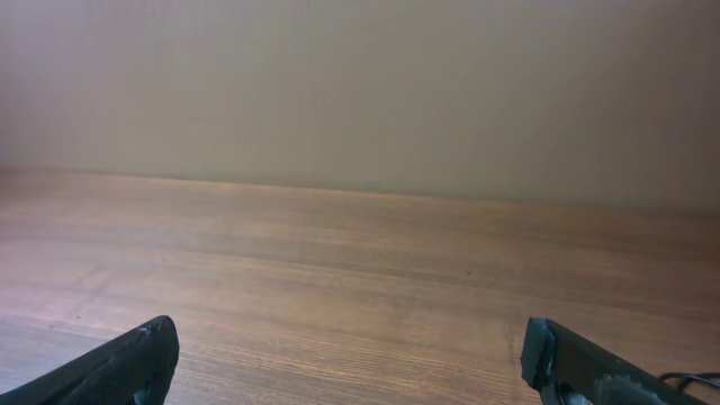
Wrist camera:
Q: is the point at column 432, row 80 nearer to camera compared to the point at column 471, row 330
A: nope
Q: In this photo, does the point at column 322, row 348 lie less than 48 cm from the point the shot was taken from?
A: yep
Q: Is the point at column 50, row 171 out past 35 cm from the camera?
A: yep
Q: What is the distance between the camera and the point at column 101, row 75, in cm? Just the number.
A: 66.4
